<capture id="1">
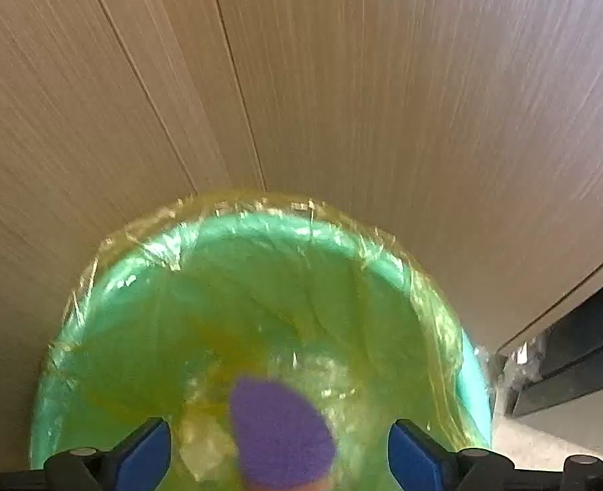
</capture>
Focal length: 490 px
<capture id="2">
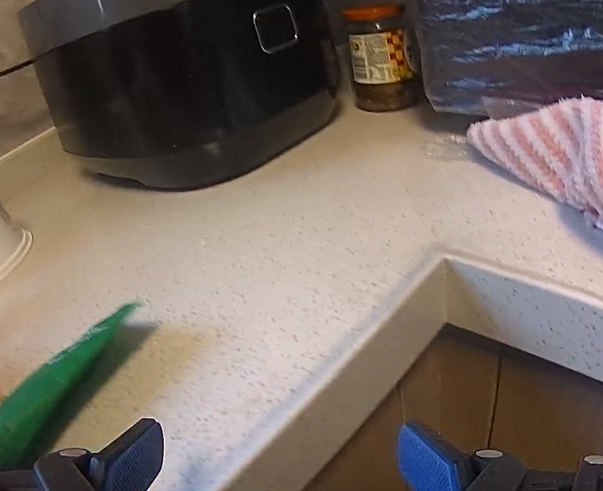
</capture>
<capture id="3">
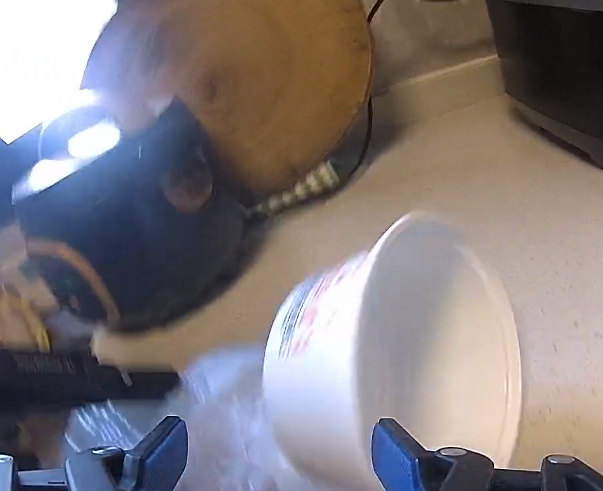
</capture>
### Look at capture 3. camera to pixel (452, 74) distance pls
about 26.6 in

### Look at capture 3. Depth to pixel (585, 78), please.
about 15.5 in

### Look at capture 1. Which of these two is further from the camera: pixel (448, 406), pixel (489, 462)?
pixel (448, 406)

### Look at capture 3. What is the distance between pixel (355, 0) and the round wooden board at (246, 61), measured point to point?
about 5.7 in

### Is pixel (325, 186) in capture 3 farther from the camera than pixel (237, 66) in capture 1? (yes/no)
yes

